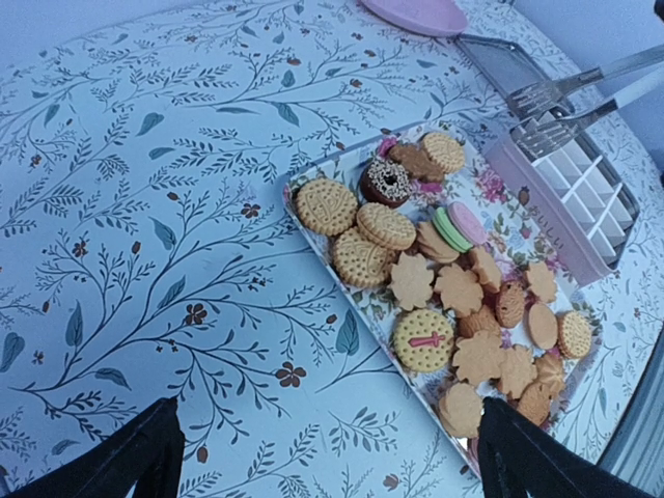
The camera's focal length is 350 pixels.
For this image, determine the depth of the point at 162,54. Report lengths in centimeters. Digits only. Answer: 32.5
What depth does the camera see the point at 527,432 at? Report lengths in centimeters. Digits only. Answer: 6.9
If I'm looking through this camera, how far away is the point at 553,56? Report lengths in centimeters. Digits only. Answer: 59.7
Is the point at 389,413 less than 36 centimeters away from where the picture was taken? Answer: Yes.
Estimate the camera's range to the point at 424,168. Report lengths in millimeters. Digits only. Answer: 310
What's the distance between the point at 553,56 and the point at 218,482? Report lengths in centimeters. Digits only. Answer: 90.1
